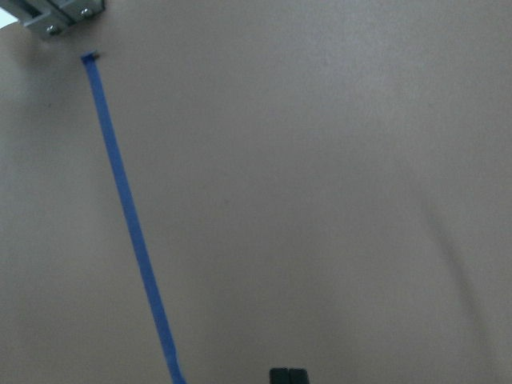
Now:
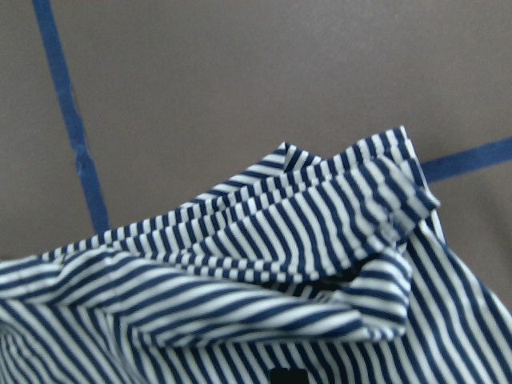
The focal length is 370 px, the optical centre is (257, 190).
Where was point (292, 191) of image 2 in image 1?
out of view
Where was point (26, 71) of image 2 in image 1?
[142, 344]
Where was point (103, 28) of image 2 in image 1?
[202, 313]
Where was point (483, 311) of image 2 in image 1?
out of view
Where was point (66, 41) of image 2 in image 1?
[173, 321]
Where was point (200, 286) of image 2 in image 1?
out of view
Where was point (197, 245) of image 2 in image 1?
out of view
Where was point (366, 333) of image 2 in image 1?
out of view
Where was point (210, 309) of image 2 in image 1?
out of view
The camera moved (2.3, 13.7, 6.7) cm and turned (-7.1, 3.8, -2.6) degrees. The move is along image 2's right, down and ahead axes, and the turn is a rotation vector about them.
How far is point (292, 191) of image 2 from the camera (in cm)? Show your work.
In image 1: out of view, so can't triangulate
Estimated depth ≈ 16.7 cm
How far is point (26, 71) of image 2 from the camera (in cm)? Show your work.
In image 1: (142, 344)
Lens distortion: small
With the camera's turn undone = (142, 344) rotated by (7.1, -3.8, 2.6) degrees = (114, 290)
Shift in y = 290 - 71 = 219 px
Pixels from centre = 290 - 190 = 100 px
Depth = (focal length × move down - pixels from centre × move ahead) / shift = (370 × 13.7 - 100 × 6.7) / 219 = (5069 - 670) / 219 = 4399 / 219 = 20.1 cm
